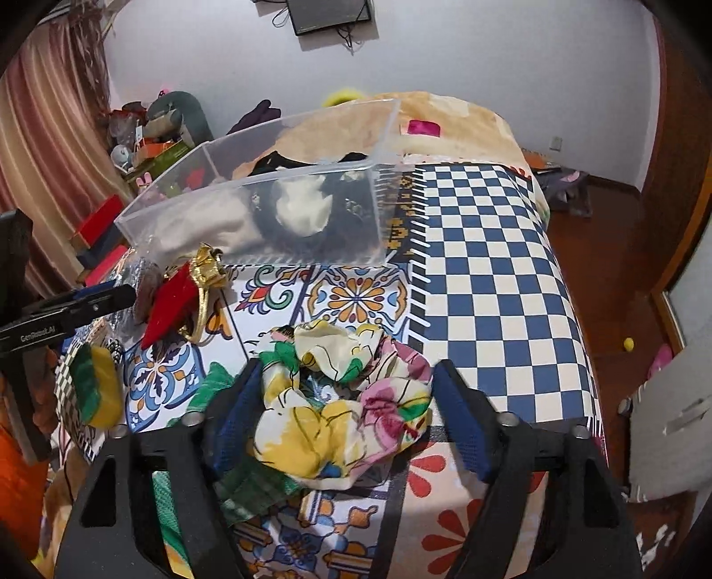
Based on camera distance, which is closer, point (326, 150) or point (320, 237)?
point (320, 237)

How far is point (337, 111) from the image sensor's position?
224mm

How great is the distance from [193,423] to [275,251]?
0.134m

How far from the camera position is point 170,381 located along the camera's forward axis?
151 mm

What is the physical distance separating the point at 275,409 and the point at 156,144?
1779mm

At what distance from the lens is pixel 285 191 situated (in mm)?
135

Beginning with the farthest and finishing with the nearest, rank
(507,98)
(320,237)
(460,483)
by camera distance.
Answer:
1. (507,98)
2. (320,237)
3. (460,483)

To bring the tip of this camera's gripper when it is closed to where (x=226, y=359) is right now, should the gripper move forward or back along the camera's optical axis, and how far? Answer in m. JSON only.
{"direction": "forward", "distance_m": 0.024}

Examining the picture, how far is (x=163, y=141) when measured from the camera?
4.216 ft

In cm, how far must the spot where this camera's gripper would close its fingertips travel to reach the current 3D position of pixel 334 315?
4.0

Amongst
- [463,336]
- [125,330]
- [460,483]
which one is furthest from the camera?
[125,330]

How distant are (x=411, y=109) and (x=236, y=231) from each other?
68.0 centimetres

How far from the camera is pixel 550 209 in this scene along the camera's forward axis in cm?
107.3

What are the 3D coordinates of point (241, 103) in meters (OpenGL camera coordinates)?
(-0.643, 1.162, -1.280)

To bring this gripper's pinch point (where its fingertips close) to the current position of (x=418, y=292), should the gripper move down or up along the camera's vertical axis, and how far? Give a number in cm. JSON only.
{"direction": "up", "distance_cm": 3.8}

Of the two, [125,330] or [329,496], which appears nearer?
[329,496]

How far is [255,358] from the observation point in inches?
4.18

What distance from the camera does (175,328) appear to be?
0.556 feet

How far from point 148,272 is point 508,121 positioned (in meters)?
1.715

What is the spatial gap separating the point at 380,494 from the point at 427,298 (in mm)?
105

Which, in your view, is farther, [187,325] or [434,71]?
[434,71]

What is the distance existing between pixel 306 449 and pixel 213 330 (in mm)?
121

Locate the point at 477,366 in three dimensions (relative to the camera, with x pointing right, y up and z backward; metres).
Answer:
(0.063, -0.035, -0.120)

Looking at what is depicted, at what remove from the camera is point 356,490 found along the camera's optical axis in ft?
0.316

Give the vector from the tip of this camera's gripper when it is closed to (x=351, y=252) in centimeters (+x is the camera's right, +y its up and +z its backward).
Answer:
(0.1, 6.3, -3.8)

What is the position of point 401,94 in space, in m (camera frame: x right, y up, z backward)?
(0.155, 0.582, -0.631)

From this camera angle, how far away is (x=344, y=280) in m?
0.174
